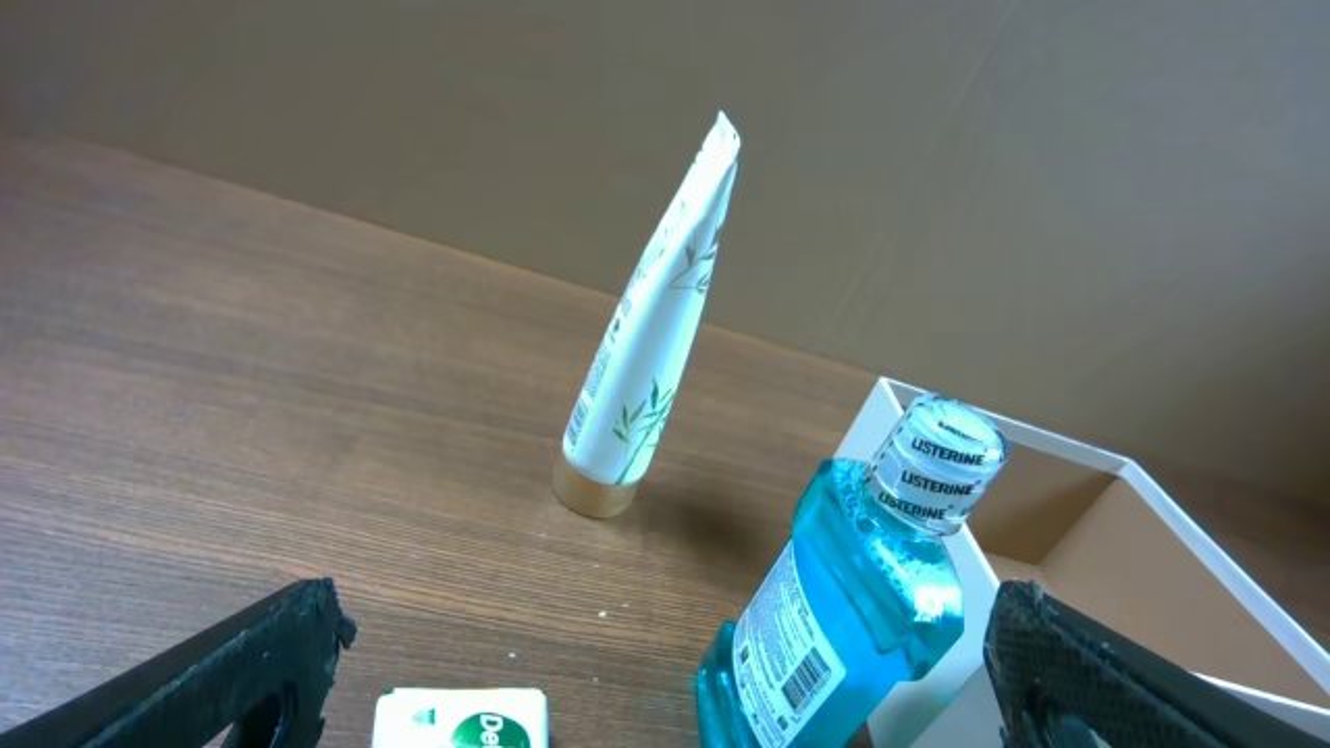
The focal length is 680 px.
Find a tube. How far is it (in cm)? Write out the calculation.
Pixel: (626, 397)
Edges: (581, 511), (734, 129)
Apparent span = √((734 − 581)² + (511 − 129)²) = 412 px
Physical span ≈ 20.7 cm
Distance from the camera = focal length × physical span ÷ apparent span = 680 × 20.7 ÷ 412 = 34.2 cm
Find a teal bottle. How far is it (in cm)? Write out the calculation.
Pixel: (853, 622)
Edges: (786, 545), (951, 646)
Apparent span = √((951 − 786)² + (646 − 545)²) = 193 px
Physical span ≈ 6.3 cm
Distance from the camera = focal length × physical span ÷ apparent span = 680 × 6.3 ÷ 193 = 22.2 cm
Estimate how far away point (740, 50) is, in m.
0.52
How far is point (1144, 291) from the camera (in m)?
0.66
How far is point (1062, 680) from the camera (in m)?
0.08
